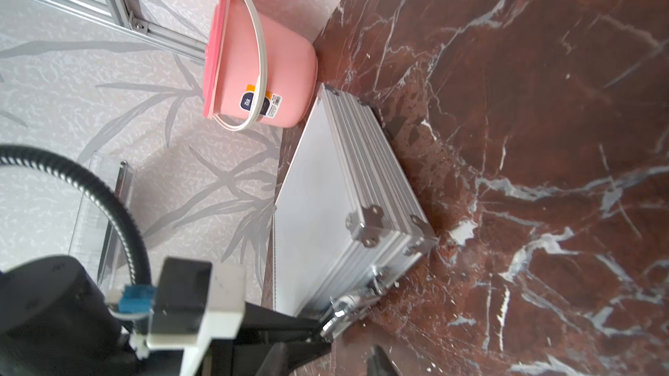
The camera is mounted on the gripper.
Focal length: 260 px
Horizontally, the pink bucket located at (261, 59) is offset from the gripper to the left.
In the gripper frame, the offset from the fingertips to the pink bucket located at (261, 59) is 10.6 cm to the left, 9.9 cm up and 41.6 cm forward.
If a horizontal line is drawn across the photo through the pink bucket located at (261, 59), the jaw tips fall below it.
